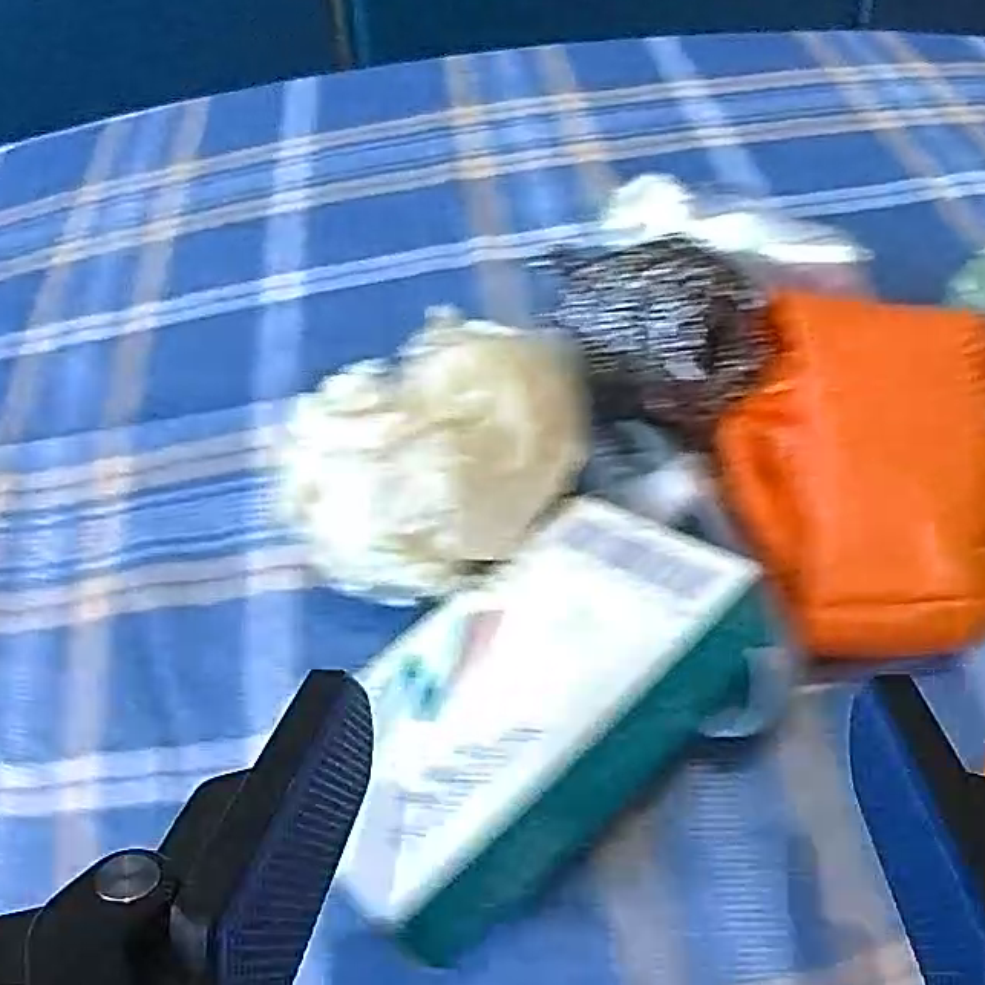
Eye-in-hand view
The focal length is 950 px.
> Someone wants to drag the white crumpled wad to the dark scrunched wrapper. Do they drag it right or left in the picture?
Right.
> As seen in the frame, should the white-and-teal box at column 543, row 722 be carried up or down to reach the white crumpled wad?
Up.
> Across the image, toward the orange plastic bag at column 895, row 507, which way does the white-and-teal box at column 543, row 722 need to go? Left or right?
Right.
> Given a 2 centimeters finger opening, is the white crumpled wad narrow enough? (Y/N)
N.
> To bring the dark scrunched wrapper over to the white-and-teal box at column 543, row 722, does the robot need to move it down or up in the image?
Down.
